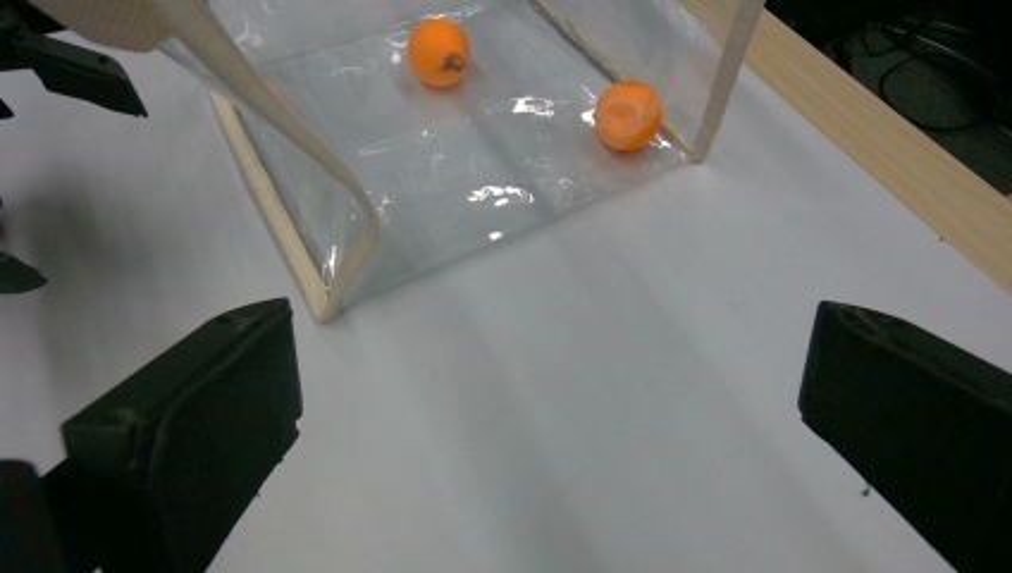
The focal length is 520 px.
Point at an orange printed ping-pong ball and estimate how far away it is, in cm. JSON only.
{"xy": [437, 44], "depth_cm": 32.6}
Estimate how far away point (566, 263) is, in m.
0.28
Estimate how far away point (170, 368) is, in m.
0.06
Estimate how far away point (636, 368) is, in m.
0.25
